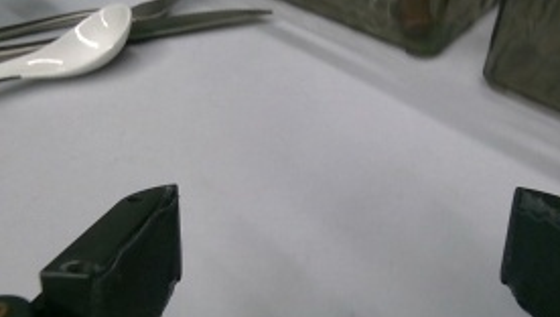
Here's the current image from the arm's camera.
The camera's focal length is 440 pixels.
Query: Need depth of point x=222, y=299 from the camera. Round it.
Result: about 15 cm
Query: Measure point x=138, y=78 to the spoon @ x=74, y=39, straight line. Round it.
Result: about 4 cm
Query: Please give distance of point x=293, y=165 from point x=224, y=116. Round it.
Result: about 5 cm
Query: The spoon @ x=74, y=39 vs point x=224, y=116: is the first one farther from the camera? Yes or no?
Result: yes
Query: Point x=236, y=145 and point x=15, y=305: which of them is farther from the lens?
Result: point x=236, y=145
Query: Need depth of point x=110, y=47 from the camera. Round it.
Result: about 24 cm
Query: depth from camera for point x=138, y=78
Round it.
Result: about 24 cm
